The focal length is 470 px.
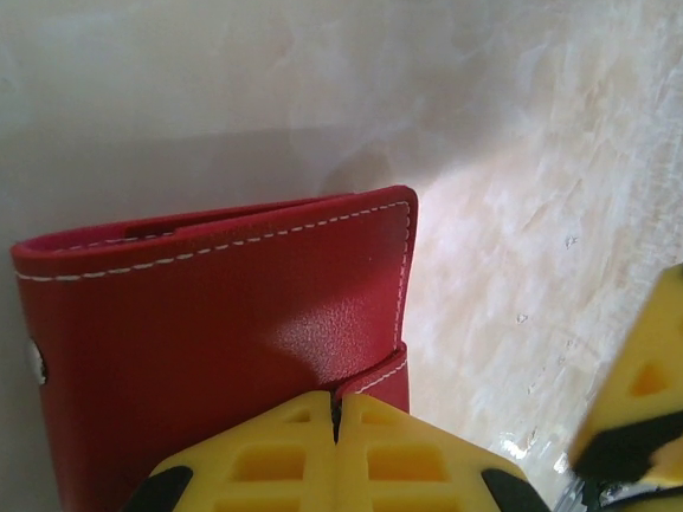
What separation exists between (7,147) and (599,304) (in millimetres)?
315

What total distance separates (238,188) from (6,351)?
0.047 m

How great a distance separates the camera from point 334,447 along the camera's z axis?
0.228 ft

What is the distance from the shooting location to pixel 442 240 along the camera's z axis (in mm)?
148

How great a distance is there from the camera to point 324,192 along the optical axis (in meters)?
0.108

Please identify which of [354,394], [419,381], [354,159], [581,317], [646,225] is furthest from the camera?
[646,225]

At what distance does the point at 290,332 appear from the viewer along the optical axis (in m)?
0.084

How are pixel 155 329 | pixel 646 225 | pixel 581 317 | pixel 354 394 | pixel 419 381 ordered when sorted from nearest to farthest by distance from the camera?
pixel 155 329 < pixel 354 394 < pixel 419 381 < pixel 581 317 < pixel 646 225

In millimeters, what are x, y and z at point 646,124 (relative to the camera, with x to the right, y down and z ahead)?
(181, -78, 276)

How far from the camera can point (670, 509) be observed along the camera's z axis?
6.2 cm

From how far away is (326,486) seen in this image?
60 millimetres

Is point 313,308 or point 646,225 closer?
point 313,308

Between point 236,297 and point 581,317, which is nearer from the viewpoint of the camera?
point 236,297

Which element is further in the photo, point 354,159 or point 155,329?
point 354,159

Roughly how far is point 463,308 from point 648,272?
0.289 m

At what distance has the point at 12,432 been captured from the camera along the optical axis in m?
0.073

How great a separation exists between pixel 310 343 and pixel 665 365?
5.9cm

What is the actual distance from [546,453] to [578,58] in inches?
9.03

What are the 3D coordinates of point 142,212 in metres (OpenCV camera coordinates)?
(-0.034, -0.008, 0.079)

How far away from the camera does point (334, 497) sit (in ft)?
0.189

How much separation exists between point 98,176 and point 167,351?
0.098 ft

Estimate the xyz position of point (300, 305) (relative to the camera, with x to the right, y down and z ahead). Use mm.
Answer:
(-8, 9, 84)

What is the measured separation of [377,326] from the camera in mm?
102
